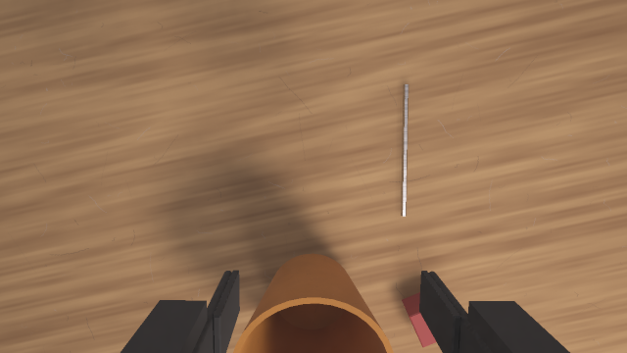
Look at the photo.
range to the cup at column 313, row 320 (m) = 0.30
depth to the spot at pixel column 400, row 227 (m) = 0.29
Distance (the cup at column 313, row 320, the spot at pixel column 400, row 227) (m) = 0.09
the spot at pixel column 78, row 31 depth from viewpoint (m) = 0.27
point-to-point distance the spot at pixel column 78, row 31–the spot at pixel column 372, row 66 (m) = 0.18
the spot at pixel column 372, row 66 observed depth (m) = 0.27
